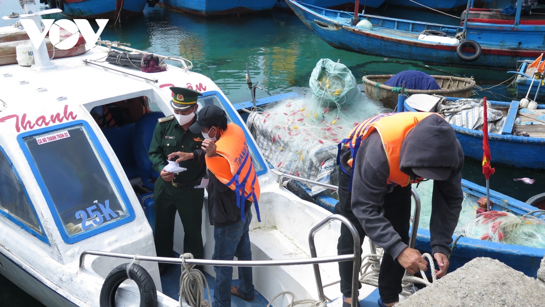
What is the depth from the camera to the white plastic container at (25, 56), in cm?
468.4
